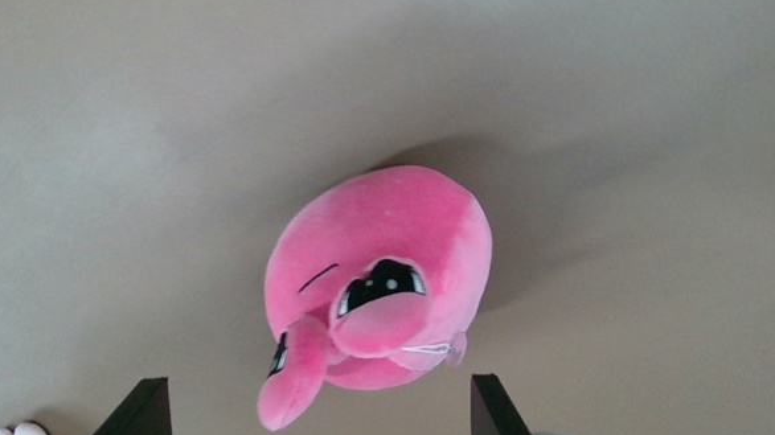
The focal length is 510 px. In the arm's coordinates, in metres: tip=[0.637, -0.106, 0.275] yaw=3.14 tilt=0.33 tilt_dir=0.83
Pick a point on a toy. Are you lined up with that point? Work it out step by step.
Toy: pixel (378, 288)
Going straight down, the gripper lands at: (406, 172)
Gap right in the picture ≈ -0.004 m
Gap up in the picture ≈ -0.039 m
Picture right, in the arm's axes = (cos(yaw), sin(yaw)) = (cos(3.14), sin(3.14)) = (-1.000, 0.002)
Picture up, in the arm's axes = (-sin(yaw), cos(yaw)) = (-0.002, -1.000)
Move = gap right * picture right + gap up * picture up = -0.004 * (-1.000, 0.002) + (-0.039) * (-0.002, -1.000) = (0.004, 0.039) m
New position = tip + move = (0.637, -0.106) + (0.004, 0.039) = (0.641, -0.067) m
Length of the move = sqrt(0.004^2 + 0.039^2) = 0.039 m
Lined up (within 0.02 m)? 0.039 >= 0.02, so no
